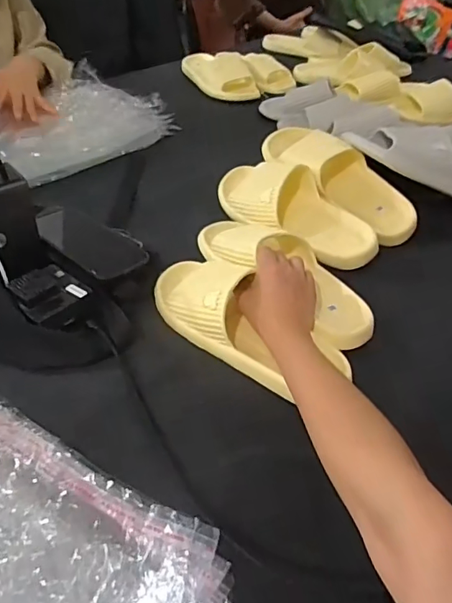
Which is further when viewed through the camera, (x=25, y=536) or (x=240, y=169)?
(x=240, y=169)

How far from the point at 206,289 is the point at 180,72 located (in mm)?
867

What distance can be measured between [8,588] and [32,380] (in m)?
0.188

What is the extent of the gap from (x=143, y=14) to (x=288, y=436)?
1.636 m

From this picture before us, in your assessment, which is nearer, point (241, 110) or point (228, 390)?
point (228, 390)

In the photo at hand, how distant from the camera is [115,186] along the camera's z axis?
76.5cm

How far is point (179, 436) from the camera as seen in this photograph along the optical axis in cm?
44.7

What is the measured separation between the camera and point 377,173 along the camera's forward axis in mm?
735

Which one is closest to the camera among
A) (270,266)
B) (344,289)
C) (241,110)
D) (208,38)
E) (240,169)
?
(270,266)

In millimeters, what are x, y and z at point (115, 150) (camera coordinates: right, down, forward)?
(-189, -259, 823)

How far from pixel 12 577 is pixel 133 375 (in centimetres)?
20.0

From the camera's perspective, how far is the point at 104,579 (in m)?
0.340

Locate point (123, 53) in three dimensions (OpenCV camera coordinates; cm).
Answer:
(-35.1, -84.8, 163.7)

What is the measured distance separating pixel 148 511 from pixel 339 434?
0.156m

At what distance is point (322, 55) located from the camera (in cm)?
129.4

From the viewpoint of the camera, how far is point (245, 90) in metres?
1.101

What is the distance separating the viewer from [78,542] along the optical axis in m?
0.357

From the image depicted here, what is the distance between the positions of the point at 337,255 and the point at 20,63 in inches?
31.77

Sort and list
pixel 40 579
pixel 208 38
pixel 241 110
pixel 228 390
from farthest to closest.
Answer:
pixel 208 38 > pixel 241 110 > pixel 228 390 > pixel 40 579

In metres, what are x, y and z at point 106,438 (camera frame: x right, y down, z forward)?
(-0.110, 0.126, 0.445)

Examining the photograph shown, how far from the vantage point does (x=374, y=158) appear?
725 millimetres

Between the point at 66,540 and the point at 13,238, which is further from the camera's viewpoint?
the point at 13,238

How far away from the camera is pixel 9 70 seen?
3.154 feet
